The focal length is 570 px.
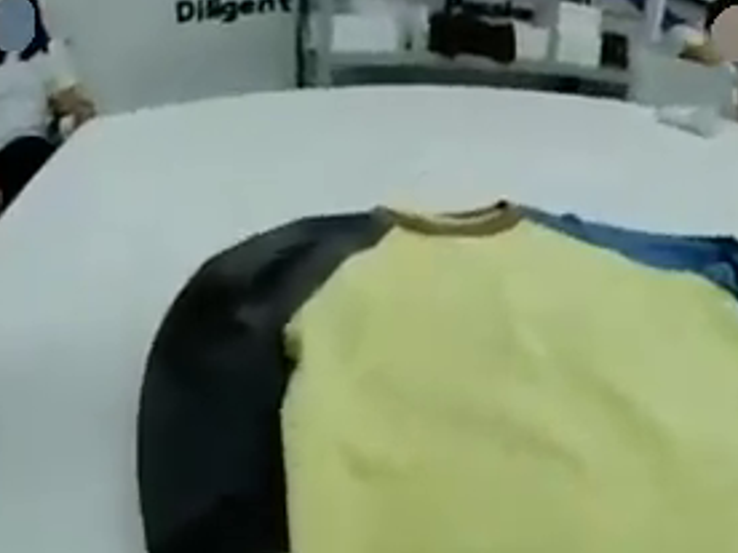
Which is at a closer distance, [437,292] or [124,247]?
[437,292]

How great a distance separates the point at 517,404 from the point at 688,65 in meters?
1.516

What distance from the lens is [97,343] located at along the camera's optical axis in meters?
0.340

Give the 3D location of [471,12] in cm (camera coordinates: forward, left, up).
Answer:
(268.6, -47.2, 139.3)

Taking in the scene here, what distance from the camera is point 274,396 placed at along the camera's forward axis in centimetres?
28.1

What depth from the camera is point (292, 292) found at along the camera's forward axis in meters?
0.374

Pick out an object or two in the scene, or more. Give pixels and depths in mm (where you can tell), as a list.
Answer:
- garment [565, 490]: 228 mm
- black sleeve [212, 396]: 265 mm
- brownish collar [450, 220]: 472 mm
- seated person [4, 76]

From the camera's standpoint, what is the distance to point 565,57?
234.4 centimetres

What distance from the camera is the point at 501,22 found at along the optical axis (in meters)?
2.185

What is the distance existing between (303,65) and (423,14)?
653 millimetres

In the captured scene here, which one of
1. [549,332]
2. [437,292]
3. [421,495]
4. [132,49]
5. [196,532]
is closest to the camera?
[196,532]

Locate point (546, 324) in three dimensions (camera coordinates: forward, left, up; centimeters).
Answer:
(34.6, -11.2, -2.8)

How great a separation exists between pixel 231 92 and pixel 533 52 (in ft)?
4.445

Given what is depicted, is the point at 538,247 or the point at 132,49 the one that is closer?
the point at 538,247

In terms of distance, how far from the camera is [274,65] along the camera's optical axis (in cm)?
254.8

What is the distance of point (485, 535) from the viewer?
0.208 meters

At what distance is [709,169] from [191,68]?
228.6 centimetres

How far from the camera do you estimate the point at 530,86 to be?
2.712 meters
